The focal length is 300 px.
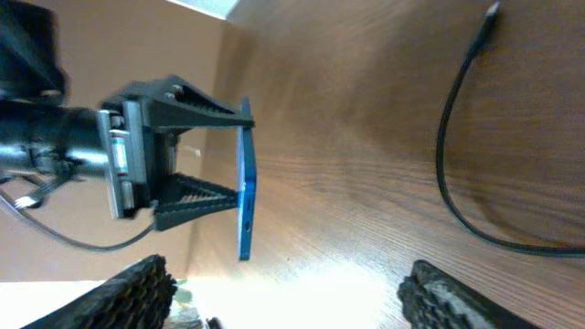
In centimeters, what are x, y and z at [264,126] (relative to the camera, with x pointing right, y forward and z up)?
(-4.3, 50.5, 6.3)

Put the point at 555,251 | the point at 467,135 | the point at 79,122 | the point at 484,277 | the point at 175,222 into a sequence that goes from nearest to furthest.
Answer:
the point at 555,251
the point at 484,277
the point at 467,135
the point at 79,122
the point at 175,222

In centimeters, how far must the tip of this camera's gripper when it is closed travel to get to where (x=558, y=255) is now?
14.0

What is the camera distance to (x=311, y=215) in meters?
0.342

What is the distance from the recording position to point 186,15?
0.864 meters

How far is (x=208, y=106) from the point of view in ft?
0.762

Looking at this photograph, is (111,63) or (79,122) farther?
(111,63)

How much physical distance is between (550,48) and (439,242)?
0.129 metres

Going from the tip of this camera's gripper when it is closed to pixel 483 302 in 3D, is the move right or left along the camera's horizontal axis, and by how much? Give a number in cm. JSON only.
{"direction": "right", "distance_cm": 4.2}

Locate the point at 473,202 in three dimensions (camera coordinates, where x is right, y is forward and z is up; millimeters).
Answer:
(114, 184, -24)

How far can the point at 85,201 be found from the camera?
2.602ft

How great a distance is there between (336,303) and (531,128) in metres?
0.215

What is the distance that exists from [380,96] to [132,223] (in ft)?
2.690

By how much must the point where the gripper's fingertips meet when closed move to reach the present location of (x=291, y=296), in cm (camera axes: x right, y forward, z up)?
(0.2, 26.2, -12.6)

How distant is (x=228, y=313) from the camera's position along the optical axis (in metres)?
0.535

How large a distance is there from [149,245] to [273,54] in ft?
2.256

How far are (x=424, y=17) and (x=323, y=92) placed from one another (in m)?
0.141

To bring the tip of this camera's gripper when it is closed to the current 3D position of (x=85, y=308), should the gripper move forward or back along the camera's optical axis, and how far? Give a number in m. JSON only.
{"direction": "back", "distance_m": 0.034}

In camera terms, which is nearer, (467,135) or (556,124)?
(556,124)

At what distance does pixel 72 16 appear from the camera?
0.760 m

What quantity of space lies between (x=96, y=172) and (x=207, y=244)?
0.545 metres

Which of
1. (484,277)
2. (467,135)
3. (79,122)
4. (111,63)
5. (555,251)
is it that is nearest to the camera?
(555,251)

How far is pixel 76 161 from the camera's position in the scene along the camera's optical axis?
219 millimetres

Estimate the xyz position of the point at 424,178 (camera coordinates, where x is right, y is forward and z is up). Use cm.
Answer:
(9.9, 21.7, -1.1)

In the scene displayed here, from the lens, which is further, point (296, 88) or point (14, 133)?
point (296, 88)

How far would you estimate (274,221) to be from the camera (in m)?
0.424

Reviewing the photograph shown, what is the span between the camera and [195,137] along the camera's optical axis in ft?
2.967
